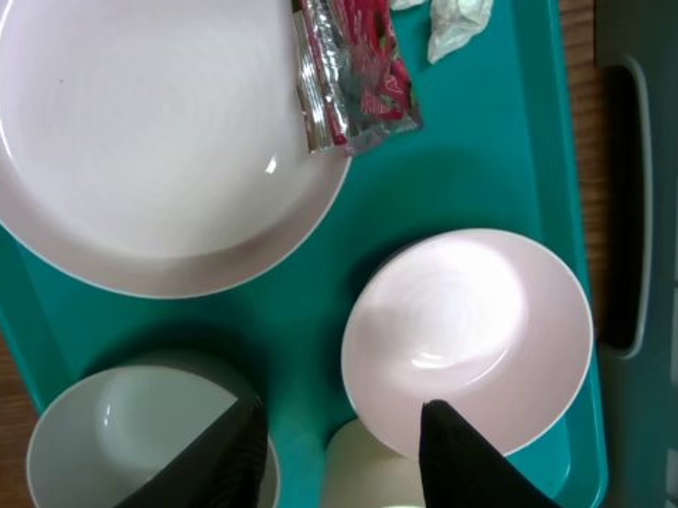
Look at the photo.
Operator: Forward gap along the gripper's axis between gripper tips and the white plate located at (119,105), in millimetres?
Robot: about 158 millimetres
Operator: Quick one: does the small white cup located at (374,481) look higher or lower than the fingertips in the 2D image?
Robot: lower
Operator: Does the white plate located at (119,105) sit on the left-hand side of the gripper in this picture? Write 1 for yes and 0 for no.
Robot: 1
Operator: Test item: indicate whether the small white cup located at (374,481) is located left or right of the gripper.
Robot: right
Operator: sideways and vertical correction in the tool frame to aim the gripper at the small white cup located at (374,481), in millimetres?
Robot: right 14 millimetres, down 110 millimetres
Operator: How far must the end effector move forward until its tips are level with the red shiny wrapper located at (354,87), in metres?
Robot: about 0.129 metres
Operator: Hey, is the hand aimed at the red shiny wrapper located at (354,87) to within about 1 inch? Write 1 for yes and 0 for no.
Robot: 0
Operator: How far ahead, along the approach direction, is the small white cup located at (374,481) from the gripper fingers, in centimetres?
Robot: about 7.0 centimetres
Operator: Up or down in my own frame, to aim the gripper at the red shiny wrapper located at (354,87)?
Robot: up
